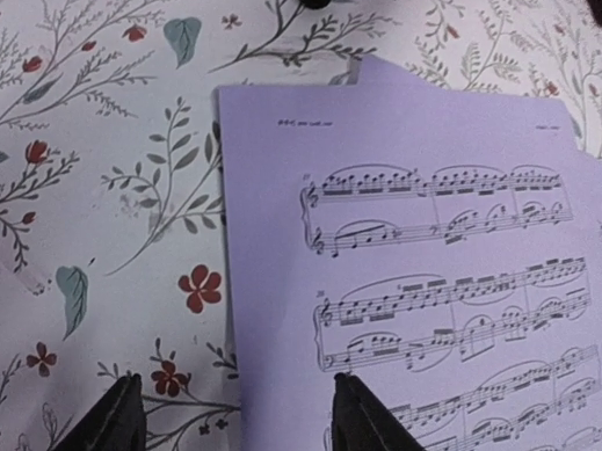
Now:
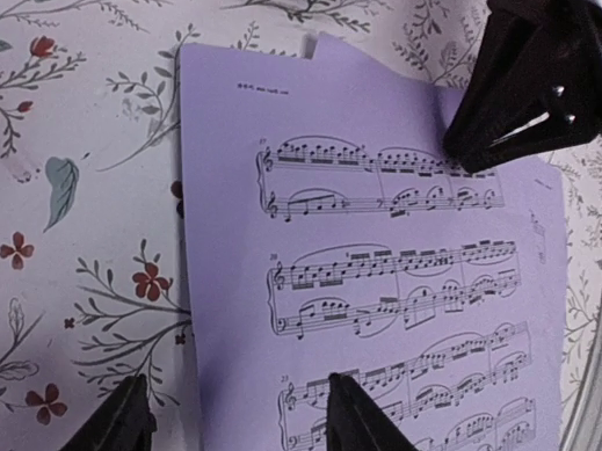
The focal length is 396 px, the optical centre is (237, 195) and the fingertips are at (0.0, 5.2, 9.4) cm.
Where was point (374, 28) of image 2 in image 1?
[382, 52]
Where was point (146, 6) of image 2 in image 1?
[132, 87]
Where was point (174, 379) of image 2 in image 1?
out of view
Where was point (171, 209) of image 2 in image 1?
[181, 304]
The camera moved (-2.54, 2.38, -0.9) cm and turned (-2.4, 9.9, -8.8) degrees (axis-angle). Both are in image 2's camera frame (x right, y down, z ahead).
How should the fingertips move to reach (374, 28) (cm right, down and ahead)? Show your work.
In image 1: (382, 52)
Lens distortion: noticeable, but triangulation still works here
Without the rotation = (382, 52) rotated by (2.4, -9.9, 8.8) degrees = (330, 59)
Shift in x = 330 - 374 = -44 px
Pixels from centre = 330 - 237 = 93 px
Depth = (focal length * move right - pixels from centre * move ahead) / shift = (396 * (-2.54) - 93 * (-0.9)) / (-44) = (-1005.84 - (-83.7)) / (-44) = -922.14 / (-44) = 21.0 cm
Right of the camera ≈ 8.1 cm
Down from the camera ≈ -9.9 cm
Offset = (right, down, depth) - fingertips = (8.1, -9.9, 21.0) - (0.0, 5.2, 9.4) = (8.1, -15.1, 11.6) cm
Would the fingertips close on that exact spot? no
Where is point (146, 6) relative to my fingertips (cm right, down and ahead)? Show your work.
In image 1: (132, 87)
Lens distortion: noticeable, but triangulation still works here
Without the rotation = (132, 87) rotated by (2.4, -9.9, 8.8) degrees = (74, 40)
Shift in x = 74 - 146 = -72 px
Pixels from centre = 74 - 237 = -163 px
Depth = (focal length * move right - pixels from centre * move ahead) / shift = (396 * (-2.54) - (-163) * (-0.9)) / (-72) = (-1005.84 - 146.7) / (-72) = -1152.54 / (-72) = 16.0 cm
Right of the camera ≈ -4.1 cm
Down from the camera ≈ -8.4 cm
Offset = (right, down, depth) - fingertips = (-4.1, -8.4, 16.0) - (0.0, 5.2, 9.4) = (-4.1, -13.6, 6.6) cm
Would the fingertips close on that exact spot? no
